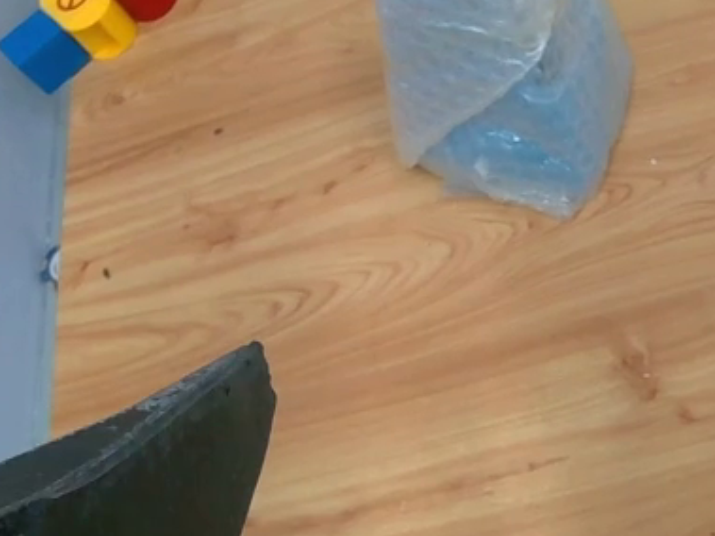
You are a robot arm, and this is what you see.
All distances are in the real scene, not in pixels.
Input: What distance separates pixel <523, 184> from pixel <544, 268>? Roughly is fine.
Output: About 0.05 metres, straight-line.
Input: What distance separates pixel <665, 469> from pixel <382, 110>? Roughly is fine.
Output: About 0.27 metres, straight-line.
Input: What distance separates pixel <349, 365> from pixel <451, 519>? Roughly is fine.
Output: About 0.10 metres, straight-line.
Input: depth of pixel <382, 110>
Roughly is fine.
Output: Somewhere near 0.50 metres.
Input: What depth would a depth sensor at the camera report for pixel <544, 268>? Roughly is fine.
Output: Depth: 0.42 metres.
Input: Of pixel <300, 467> and pixel <665, 469>, which lies nearer to the camera?
Output: Pixel <665, 469>, by the look of it.
